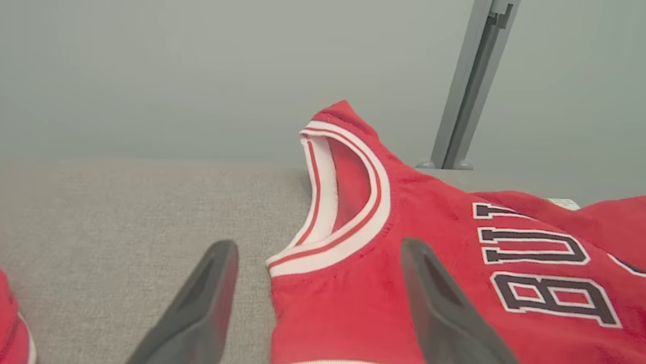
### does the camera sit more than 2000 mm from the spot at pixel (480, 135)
No

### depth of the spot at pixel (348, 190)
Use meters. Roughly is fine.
0.30 m

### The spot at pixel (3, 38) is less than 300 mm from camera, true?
No

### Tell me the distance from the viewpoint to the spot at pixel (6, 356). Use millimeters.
170 mm

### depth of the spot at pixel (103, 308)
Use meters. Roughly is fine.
0.21 m

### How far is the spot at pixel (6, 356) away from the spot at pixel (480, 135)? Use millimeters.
728 mm

